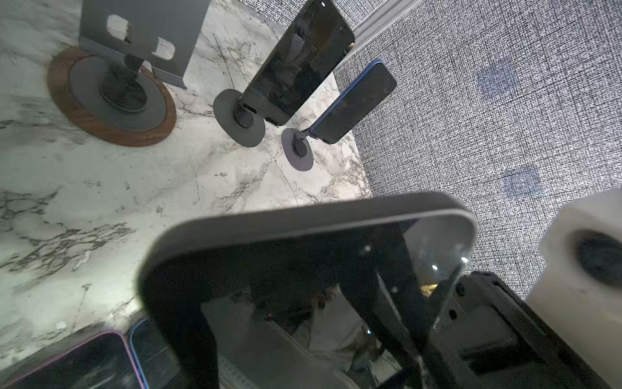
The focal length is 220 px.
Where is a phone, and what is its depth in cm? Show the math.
Location: (316, 42)
Edge pixels: (276, 45), (323, 79)
Apparent span = √((323 − 276)² + (79 − 45)²) = 58 px
Actual span ≈ 7.0 cm
Depth = focal length × actual span ÷ apparent span = 220 × 7.0 ÷ 58 = 26.6 cm
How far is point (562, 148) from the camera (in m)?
0.469
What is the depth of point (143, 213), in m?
0.210
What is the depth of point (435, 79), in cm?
57.2
